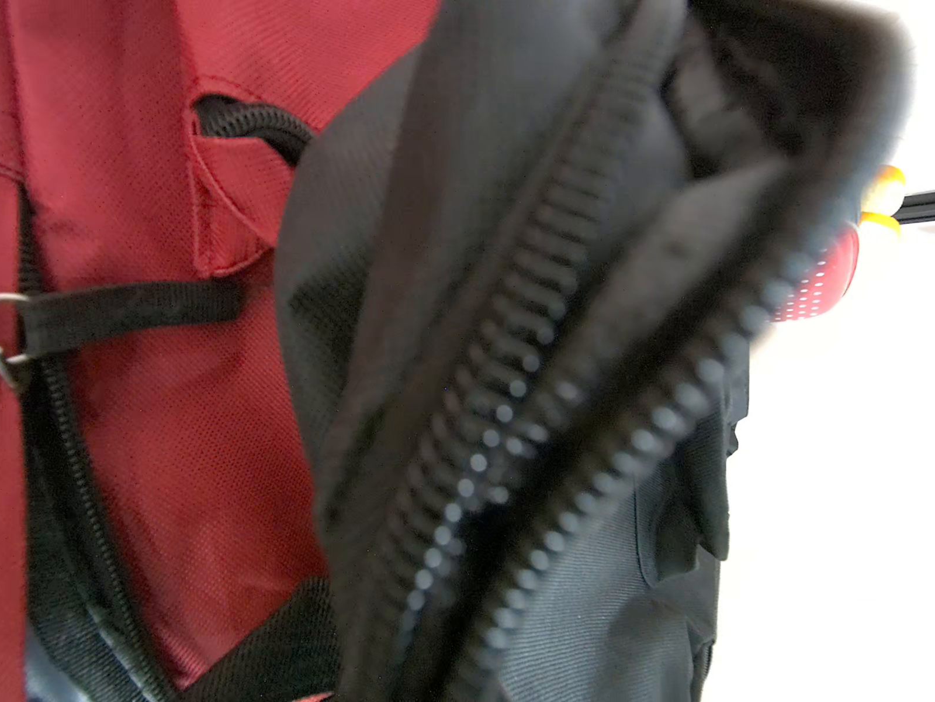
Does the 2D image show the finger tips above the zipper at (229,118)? no
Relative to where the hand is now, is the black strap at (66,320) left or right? left
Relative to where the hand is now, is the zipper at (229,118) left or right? left
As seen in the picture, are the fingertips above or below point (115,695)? above
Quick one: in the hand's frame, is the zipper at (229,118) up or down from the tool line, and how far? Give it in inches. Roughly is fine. 4 inches up
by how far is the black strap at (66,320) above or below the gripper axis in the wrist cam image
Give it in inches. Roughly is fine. 2 inches up
